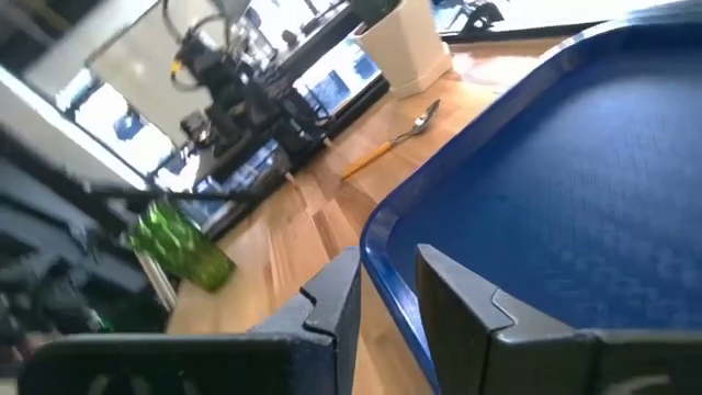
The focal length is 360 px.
Q: In a left-right flipped copy of this image, is the gripper to the right or left of the spoon at 425,119?
A: right
Q: Holding the gripper still, which way must the spoon at 425,119 be shifted, left or right as the camera sees it, to end up at the gripper?
A: left
Q: Looking at a transparency of this image from its reverse side, is the tray at 562,209 to the right or left?
A: left
